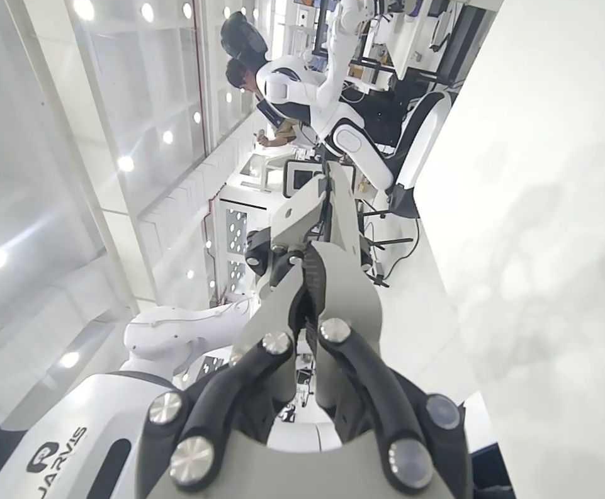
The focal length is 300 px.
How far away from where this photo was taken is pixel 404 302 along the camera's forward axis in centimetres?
219.4

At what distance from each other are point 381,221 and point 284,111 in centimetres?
198.4

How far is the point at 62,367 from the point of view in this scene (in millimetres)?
3876

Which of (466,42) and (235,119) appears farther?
(235,119)

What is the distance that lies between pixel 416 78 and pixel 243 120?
4474 millimetres

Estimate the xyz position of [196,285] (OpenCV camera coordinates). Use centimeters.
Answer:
(-217.7, 77.9, 602.3)

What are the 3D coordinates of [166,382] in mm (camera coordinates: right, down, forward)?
(-220, 221, 457)

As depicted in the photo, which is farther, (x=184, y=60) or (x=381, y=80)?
(x=184, y=60)

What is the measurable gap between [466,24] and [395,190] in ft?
3.819

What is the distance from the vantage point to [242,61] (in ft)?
5.203

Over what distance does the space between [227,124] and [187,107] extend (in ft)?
3.786

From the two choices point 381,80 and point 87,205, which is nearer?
point 381,80

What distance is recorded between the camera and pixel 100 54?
3384 millimetres

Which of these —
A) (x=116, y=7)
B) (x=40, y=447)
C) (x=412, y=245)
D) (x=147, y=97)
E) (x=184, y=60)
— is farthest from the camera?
(x=184, y=60)

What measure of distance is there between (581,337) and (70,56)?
13.650 feet

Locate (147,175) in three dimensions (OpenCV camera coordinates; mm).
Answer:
(-2335, -1117, 4460)

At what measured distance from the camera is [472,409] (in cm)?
68.7

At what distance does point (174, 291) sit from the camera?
5548 mm

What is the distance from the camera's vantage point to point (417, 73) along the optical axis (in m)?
2.224

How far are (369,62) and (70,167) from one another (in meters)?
3.499

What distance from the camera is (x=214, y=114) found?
5332 millimetres

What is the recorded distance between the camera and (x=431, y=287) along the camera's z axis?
1801 mm

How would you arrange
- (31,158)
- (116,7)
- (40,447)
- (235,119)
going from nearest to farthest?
(40,447), (31,158), (116,7), (235,119)
